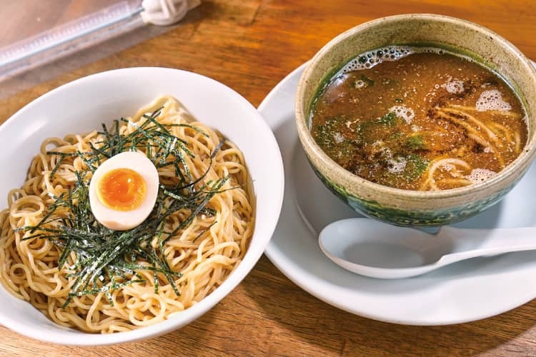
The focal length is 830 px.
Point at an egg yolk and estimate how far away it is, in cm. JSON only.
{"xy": [121, 189], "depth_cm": 52.7}
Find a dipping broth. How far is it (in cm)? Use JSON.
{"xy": [419, 119], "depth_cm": 53.4}
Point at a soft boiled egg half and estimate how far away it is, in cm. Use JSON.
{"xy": [123, 190], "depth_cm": 52.7}
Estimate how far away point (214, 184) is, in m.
0.548
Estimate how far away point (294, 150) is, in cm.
57.8
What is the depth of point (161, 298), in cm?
50.7
